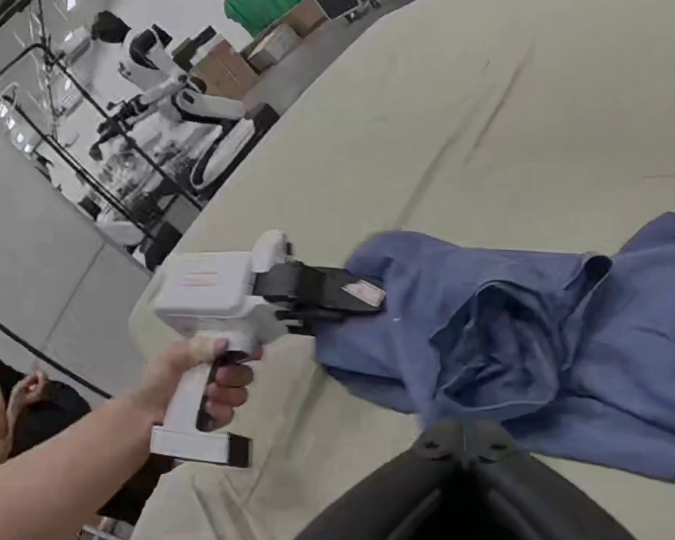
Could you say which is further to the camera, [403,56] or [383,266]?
[403,56]

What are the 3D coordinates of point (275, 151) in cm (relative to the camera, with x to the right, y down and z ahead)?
(-18.1, -32.2, 119.3)

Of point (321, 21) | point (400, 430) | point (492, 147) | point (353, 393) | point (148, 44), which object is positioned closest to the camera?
point (400, 430)

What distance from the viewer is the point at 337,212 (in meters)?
0.691

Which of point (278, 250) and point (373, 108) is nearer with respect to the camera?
point (278, 250)

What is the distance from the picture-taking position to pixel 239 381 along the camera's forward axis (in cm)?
42.2

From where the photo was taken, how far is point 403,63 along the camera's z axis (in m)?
0.983

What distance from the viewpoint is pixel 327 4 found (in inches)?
202.72

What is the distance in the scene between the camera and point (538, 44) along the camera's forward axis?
609 mm

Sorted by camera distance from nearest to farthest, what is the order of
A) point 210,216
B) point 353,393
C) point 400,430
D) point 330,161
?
1. point 400,430
2. point 353,393
3. point 330,161
4. point 210,216

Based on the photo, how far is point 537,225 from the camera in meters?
0.389

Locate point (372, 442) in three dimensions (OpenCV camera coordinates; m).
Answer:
(0.025, 0.156, 0.379)

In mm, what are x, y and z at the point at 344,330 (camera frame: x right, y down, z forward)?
(6, 56, 407)

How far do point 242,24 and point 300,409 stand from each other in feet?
32.984

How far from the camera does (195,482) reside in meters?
0.475

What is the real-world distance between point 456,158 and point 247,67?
7377 mm

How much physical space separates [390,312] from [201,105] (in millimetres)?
2720

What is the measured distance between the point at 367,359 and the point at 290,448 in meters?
0.152

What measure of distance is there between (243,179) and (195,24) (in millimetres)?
9237

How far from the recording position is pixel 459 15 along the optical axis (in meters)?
0.976

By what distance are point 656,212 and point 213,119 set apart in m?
2.885

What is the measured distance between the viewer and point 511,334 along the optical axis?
0.287 m

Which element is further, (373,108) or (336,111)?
(336,111)
